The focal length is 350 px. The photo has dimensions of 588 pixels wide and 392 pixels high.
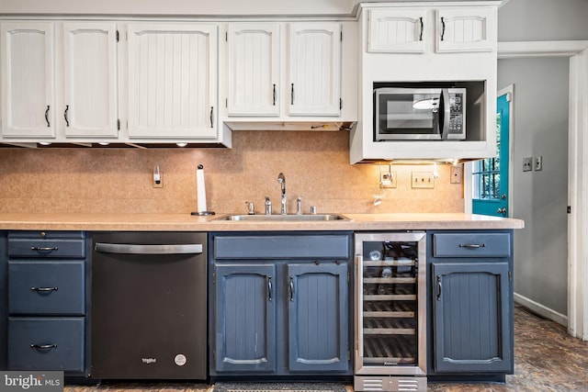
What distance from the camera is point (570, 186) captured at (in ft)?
8.52

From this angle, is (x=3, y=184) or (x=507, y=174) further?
(x=507, y=174)

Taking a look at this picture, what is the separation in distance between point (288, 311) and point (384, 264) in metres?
0.57

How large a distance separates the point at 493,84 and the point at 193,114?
1.81m

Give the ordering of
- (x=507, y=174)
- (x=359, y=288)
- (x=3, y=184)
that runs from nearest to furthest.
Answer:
(x=359, y=288), (x=3, y=184), (x=507, y=174)

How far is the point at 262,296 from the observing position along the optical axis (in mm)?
1872

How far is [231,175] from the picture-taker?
2.52m

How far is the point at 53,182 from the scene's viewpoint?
252cm

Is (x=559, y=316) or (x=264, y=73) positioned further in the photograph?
(x=559, y=316)

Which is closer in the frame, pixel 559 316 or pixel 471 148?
pixel 471 148

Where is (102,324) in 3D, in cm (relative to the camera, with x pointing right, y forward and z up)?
(-102, 187, -68)

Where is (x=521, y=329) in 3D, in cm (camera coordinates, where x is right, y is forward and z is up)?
(178, 275, -104)

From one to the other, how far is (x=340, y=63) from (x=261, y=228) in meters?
1.13

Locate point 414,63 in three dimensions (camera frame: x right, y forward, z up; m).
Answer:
(0.72, 2.08, 0.78)

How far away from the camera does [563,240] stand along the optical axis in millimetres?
2922

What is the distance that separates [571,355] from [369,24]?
8.10ft

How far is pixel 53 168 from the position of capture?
2.52 meters

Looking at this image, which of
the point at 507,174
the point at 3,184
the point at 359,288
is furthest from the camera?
the point at 507,174

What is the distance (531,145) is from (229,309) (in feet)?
10.0

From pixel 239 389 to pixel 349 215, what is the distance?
121 cm

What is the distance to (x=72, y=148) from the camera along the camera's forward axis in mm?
2514

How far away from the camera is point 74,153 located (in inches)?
99.0

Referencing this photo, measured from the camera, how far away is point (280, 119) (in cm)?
218
